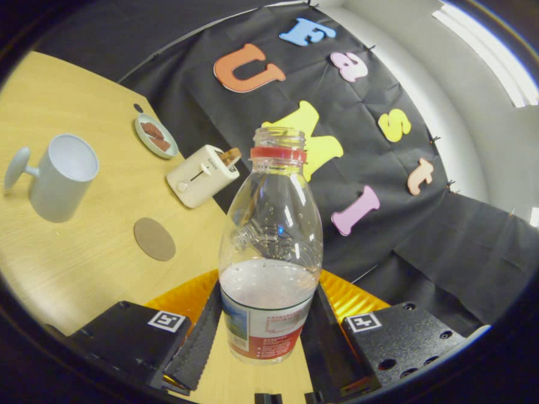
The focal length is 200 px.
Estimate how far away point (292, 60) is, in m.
0.813
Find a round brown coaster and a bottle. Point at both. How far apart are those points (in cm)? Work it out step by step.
Round brown coaster: pixel (152, 235), depth ≈ 33.8 cm
Bottle: pixel (271, 252), depth ≈ 9.4 cm
Gap in the image plane ≈ 23.6 cm
Depth gap = 33.8 - 9.4 = 24.4 cm
Total distance = √(gap in the image plane² + depth gap²) = √(23.6² + 24.4²) = 33.9 cm
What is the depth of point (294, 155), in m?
0.100
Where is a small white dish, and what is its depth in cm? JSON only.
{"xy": [143, 118], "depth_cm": 59.2}
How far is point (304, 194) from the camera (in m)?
0.104
